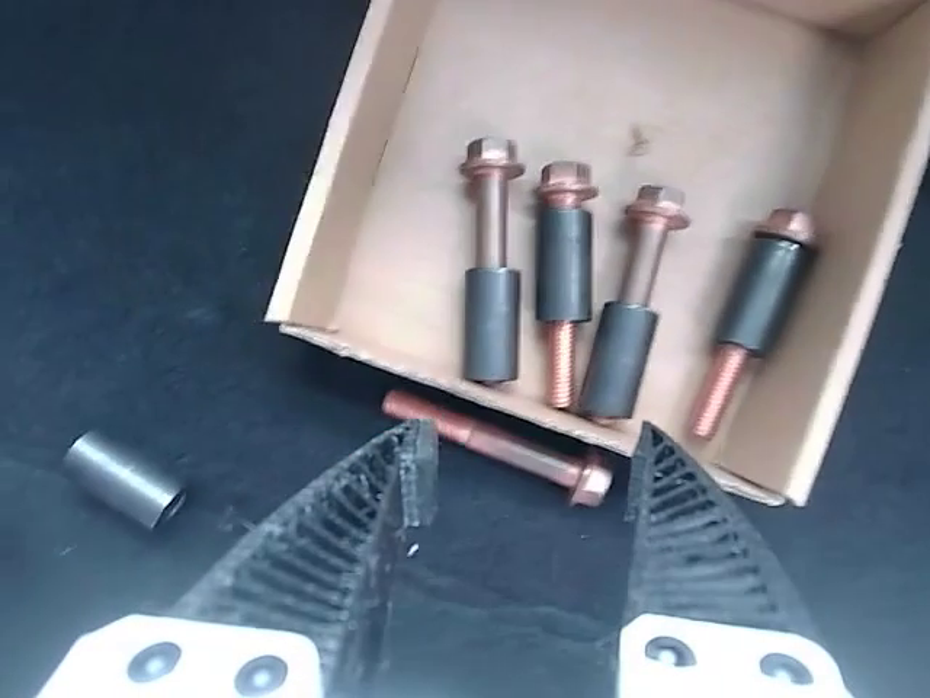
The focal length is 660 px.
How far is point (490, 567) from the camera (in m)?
0.213
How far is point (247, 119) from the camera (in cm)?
21.2
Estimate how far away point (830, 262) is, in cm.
19.4
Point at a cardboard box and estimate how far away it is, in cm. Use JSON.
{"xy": [763, 105], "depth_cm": 20.6}
